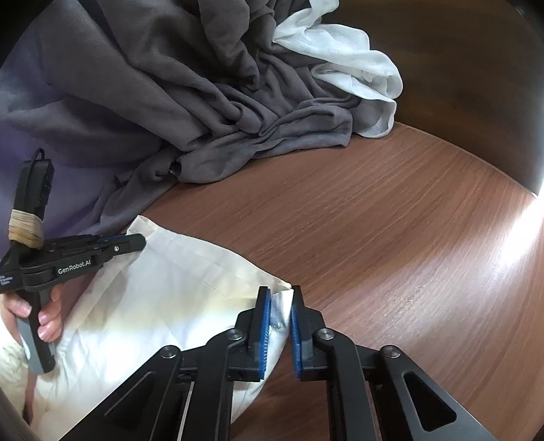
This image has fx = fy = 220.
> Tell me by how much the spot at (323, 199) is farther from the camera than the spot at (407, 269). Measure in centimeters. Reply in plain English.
6.3 cm.
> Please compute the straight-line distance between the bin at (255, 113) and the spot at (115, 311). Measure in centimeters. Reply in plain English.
No bin in view, so I can't say.
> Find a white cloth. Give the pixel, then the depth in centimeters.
(353, 61), 17.8 cm
